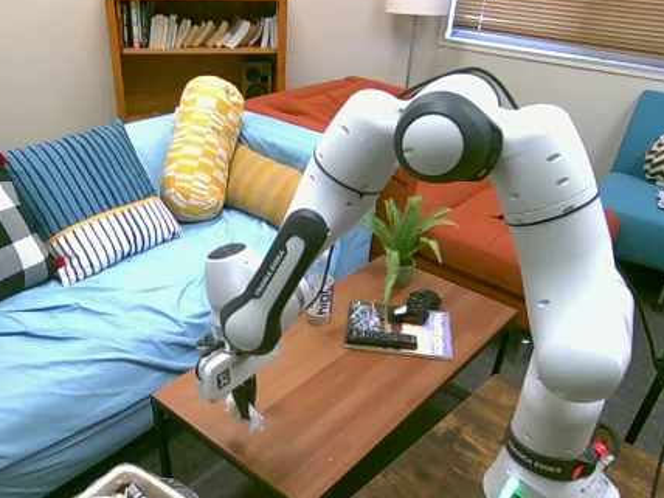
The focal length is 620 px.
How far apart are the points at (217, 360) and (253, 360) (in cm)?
9.4
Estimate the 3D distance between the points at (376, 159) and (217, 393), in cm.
48.4
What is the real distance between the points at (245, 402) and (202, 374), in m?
0.140
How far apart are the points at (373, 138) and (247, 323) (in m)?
0.310
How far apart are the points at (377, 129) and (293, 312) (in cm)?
30.9
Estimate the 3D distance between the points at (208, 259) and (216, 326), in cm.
11.8
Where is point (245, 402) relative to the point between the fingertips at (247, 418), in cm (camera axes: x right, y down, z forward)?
-0.1, -3.4, -3.5
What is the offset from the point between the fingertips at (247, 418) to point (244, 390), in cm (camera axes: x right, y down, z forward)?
-0.4, -5.8, -4.8
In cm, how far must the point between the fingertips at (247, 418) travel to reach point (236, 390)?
8.7
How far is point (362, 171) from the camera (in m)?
0.801
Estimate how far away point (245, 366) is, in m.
1.107
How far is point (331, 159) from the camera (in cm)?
81.0
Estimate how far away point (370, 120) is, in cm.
77.0
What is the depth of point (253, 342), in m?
0.915
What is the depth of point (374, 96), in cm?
76.9
